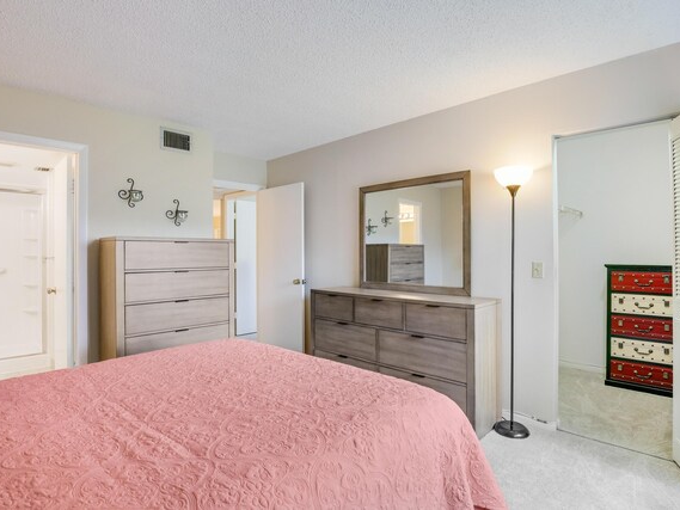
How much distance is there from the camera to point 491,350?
276 centimetres

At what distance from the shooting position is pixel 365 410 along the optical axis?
1295 millimetres

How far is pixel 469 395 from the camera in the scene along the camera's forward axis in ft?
8.33

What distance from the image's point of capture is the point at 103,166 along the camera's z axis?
3106 mm

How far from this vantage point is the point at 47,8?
1.82m

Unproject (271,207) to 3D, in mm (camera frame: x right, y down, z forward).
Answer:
(-791, -554, 4497)

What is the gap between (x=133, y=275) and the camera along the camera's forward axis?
2.84 meters

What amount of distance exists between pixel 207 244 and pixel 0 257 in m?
2.66

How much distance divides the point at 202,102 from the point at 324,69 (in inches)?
43.0

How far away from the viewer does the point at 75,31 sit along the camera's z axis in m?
2.00

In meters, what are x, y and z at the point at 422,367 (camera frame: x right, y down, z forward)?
(0.59, 0.80, 2.79)

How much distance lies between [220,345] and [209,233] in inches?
72.1

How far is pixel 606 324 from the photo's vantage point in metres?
3.69

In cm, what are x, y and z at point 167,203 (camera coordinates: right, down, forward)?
(-155, -46, 348)

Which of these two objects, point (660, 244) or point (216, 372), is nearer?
point (216, 372)

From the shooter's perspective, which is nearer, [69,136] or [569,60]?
[569,60]

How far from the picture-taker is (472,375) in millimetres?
2526

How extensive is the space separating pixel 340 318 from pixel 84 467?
251 centimetres

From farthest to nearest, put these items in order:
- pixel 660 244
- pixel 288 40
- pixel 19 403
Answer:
1. pixel 660 244
2. pixel 288 40
3. pixel 19 403

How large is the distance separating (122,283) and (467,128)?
2847 mm

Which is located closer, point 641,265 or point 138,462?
point 138,462

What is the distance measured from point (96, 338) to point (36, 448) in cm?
233

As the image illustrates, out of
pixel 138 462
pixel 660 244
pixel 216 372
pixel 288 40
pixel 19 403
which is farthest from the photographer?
pixel 660 244
